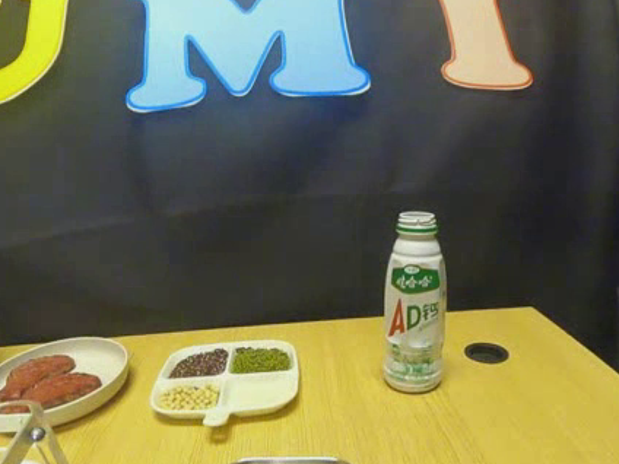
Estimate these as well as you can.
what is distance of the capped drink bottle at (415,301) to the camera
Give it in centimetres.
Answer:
44.6 centimetres or so.
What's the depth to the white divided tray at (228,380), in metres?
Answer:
Roughly 0.488 metres.
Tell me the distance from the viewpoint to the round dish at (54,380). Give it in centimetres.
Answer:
Maybe 49.0 centimetres.
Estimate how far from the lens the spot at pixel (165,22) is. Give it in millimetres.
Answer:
651 millimetres, roughly.
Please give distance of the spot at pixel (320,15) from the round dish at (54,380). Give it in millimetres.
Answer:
About 692 millimetres.
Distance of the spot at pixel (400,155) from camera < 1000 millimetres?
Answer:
yes
